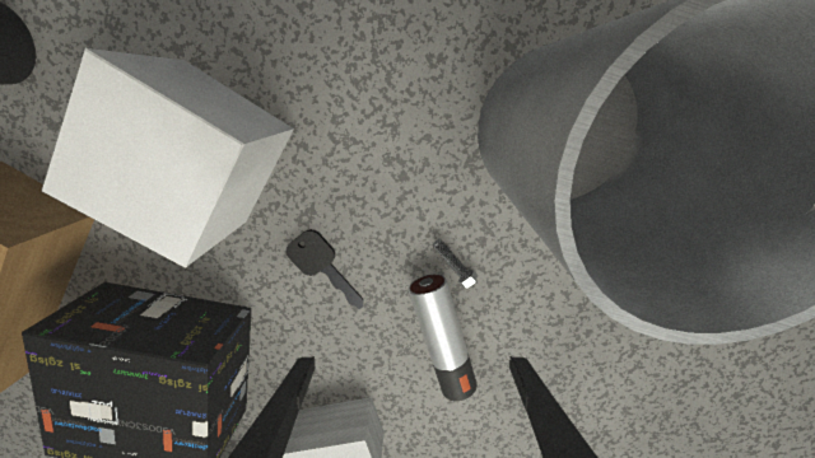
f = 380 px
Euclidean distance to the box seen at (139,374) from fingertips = 13.5 cm
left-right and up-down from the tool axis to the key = 4.9 cm left, 0.6 cm up
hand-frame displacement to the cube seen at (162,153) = 8.8 cm left, 6.9 cm up, 2.2 cm forward
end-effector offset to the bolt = 2.3 cm right, 0.6 cm up, 7.3 cm forward
